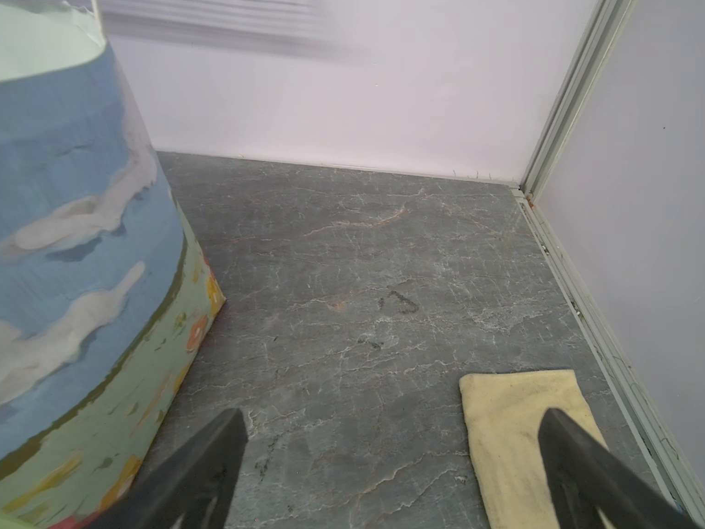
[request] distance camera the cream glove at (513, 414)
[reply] 11.5 inches
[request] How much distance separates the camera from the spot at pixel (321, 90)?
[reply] 21.4 inches
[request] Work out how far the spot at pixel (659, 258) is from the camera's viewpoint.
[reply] 13.4 inches
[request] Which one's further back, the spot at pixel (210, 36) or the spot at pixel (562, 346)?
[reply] The spot at pixel (210, 36)
